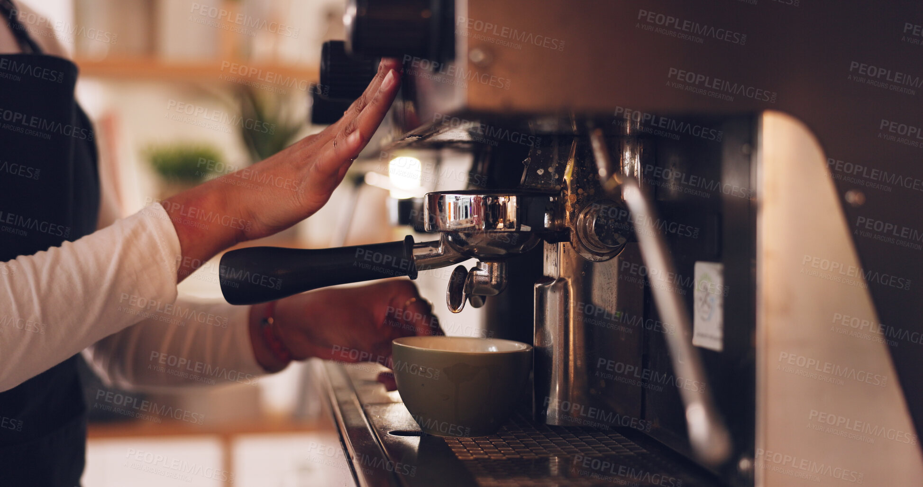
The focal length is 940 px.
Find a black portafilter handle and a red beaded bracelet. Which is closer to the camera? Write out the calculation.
Black portafilter handle: pixel (309, 268), depth ≈ 49.5 cm
Red beaded bracelet: pixel (273, 335), depth ≈ 74.0 cm
Depths: 49.5 < 74.0
Closer to the camera: black portafilter handle
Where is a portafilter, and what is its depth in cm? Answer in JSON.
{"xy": [407, 257], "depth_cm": 50.1}
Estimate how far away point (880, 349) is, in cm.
44.1
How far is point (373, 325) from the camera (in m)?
0.66
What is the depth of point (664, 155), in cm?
49.9
